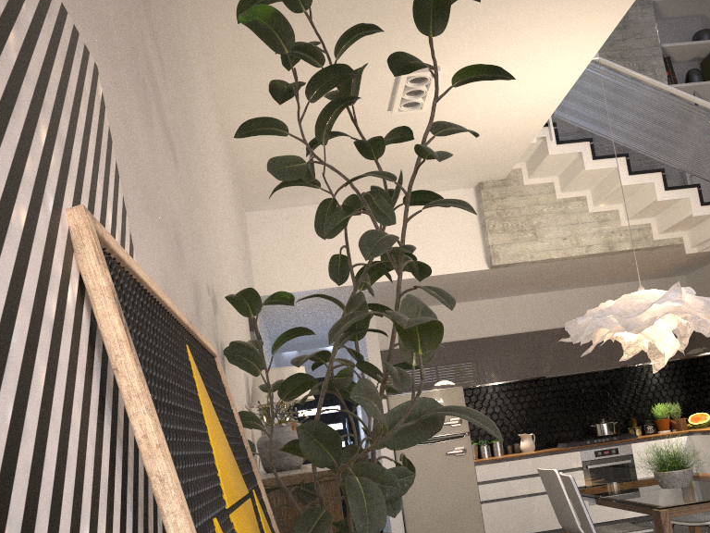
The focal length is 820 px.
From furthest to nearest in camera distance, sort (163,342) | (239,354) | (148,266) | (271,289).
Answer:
1. (271,289)
2. (239,354)
3. (148,266)
4. (163,342)

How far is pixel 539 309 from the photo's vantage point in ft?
32.0

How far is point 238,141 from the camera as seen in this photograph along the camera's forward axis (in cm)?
611

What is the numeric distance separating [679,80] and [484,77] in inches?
288

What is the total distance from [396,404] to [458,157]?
9.61 ft

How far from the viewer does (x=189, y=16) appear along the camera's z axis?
4083 millimetres

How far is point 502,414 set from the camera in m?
9.43

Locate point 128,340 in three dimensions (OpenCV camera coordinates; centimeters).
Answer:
(-28, 9, 101)

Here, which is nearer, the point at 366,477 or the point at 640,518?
the point at 366,477

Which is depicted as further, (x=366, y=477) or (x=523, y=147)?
(x=523, y=147)

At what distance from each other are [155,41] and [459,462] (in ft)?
22.4

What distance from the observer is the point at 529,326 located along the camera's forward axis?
9692 millimetres

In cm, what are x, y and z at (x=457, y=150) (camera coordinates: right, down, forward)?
(86, -97, 692)

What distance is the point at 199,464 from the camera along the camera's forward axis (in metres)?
1.32

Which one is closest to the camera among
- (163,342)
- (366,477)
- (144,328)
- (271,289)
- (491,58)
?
(144,328)

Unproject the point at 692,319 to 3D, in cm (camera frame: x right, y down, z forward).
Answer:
(222, 35, 531)

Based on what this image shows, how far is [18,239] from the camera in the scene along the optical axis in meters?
0.81

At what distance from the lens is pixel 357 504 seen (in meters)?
2.03

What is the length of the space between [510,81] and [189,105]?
2895 mm

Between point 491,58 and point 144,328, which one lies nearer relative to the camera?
point 144,328

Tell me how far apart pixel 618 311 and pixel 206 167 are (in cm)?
264

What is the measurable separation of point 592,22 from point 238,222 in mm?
2903

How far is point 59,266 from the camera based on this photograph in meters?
0.94
